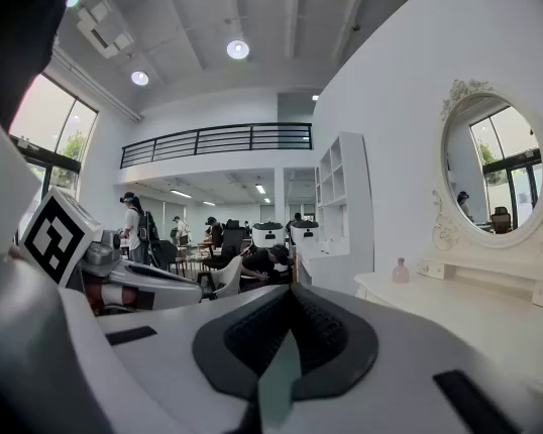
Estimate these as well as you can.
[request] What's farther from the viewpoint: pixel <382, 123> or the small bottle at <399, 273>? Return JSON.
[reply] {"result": "pixel <382, 123>"}
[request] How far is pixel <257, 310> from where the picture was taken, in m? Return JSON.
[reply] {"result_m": 0.074}
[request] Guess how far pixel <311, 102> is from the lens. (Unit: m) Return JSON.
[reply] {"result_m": 3.858}
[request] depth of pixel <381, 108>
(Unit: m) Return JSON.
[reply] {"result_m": 0.858}
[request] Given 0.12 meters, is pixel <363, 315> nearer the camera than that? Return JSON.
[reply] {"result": true}
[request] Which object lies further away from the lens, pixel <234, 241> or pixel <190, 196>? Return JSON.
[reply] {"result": "pixel <190, 196>"}
